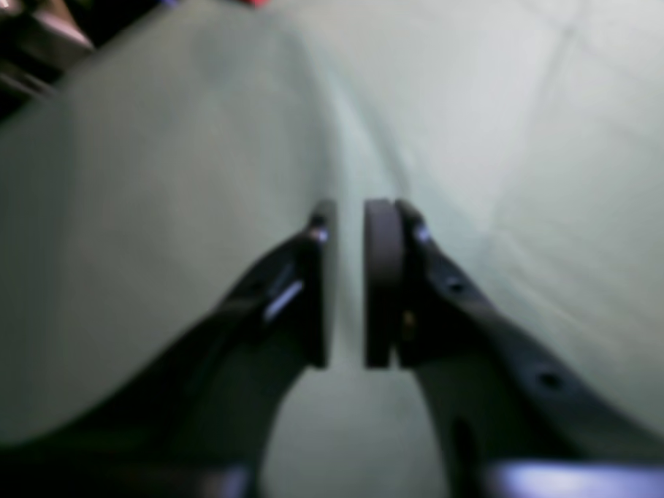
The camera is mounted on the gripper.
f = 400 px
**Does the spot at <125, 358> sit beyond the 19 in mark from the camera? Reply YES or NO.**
NO

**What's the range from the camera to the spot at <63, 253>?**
approximately 25.7 cm

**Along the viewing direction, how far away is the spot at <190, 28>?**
approximately 36.0 cm

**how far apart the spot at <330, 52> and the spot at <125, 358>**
approximately 29.0 cm

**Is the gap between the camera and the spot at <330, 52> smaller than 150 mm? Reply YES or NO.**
NO

